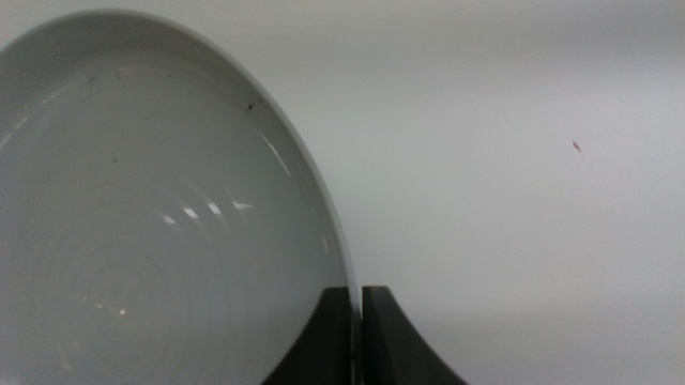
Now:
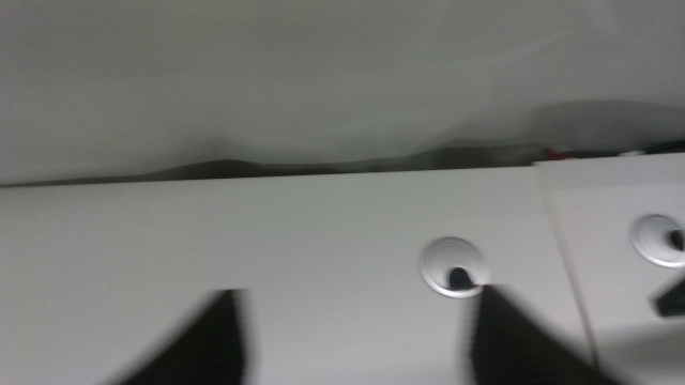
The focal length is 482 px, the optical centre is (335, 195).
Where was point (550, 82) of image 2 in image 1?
out of view
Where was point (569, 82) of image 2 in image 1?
out of view
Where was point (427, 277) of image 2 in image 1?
out of view
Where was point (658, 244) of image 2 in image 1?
out of view
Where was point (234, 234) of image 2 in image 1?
out of view
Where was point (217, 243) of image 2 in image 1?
out of view
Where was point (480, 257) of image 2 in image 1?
out of view
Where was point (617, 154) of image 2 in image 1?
out of view
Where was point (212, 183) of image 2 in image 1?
out of view
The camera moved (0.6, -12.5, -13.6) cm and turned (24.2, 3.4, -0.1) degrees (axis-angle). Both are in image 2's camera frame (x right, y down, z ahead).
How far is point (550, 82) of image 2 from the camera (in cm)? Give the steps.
Same point in image 1: out of view, so can't triangulate
Estimated depth ≈ 44.9 cm
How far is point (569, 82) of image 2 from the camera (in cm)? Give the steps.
Same point in image 1: out of view, so can't triangulate
Estimated depth ≈ 45.4 cm
